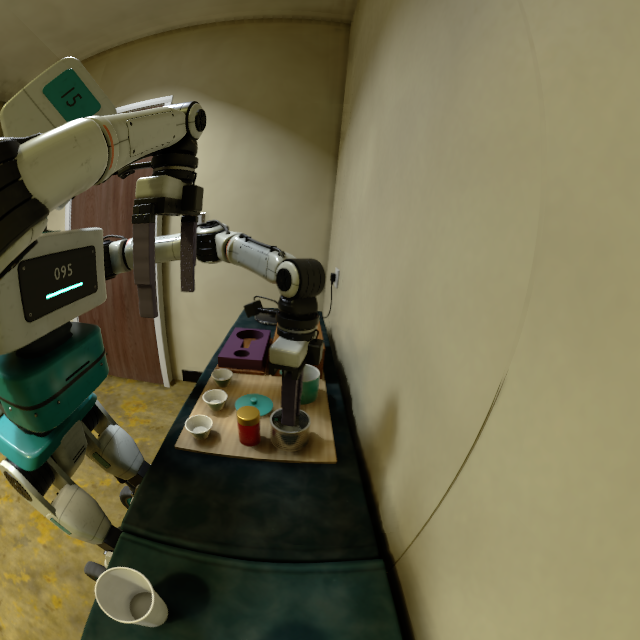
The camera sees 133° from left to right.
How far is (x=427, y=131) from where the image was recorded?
34.2 cm

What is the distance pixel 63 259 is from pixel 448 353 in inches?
23.91

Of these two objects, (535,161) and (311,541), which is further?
(311,541)

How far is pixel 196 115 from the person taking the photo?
0.27 meters

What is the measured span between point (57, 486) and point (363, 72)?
1.74m

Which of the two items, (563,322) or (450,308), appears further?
(450,308)

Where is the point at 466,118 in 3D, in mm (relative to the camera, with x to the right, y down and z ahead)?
(176, -241, 235)

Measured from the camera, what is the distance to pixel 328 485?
1.401 feet

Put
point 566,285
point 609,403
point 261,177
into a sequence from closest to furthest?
point 609,403
point 566,285
point 261,177

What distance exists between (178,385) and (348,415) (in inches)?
62.01

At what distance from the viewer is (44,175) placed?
95 mm

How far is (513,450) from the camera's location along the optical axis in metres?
0.17

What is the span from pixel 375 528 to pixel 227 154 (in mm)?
1901

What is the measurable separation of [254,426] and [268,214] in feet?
4.65

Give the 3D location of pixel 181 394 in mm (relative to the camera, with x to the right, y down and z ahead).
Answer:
(-996, 536, 1763)

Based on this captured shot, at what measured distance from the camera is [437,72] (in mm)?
276

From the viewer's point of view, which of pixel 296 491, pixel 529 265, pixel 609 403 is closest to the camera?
pixel 609 403

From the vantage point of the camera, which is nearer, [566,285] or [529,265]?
[566,285]

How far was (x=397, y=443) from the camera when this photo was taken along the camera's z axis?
416 millimetres

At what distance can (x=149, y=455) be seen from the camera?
1.18 meters

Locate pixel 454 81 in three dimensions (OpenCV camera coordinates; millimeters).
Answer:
(180, -320, 240)

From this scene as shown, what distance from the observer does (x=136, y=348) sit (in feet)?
5.62

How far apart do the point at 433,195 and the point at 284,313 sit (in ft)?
0.93
